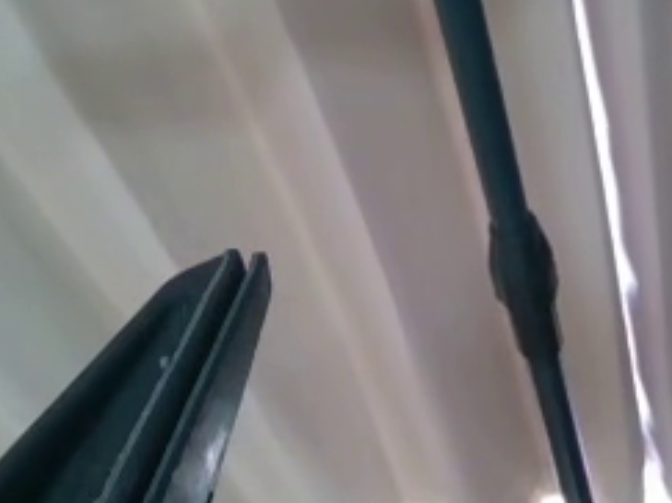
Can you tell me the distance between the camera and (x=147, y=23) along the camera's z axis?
0.70 m

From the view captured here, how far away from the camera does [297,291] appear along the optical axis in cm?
88.6

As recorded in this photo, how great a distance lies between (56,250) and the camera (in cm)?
83.3

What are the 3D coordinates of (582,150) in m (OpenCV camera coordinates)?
(0.222, -0.092, 0.793)

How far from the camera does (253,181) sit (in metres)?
0.80

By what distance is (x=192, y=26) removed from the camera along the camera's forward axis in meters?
0.70

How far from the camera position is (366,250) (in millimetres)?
862

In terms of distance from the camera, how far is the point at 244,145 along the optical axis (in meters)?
0.77

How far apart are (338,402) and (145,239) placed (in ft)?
0.95

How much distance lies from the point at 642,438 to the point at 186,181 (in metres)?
0.66

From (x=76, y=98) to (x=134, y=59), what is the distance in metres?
0.06

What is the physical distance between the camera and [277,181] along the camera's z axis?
80.1 cm

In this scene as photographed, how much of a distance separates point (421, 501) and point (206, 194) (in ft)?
1.78

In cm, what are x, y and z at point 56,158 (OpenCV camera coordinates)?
(-21.6, -7.2, 77.6)

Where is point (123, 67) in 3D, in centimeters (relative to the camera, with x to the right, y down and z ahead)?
(-15.3, -13.6, 72.3)

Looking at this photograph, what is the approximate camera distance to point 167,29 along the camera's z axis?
2.313 ft

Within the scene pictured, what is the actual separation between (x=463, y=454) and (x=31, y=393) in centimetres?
47.4

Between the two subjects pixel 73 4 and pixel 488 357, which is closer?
pixel 73 4

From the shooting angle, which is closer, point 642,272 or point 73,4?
point 73,4

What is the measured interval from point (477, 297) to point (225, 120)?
303 mm
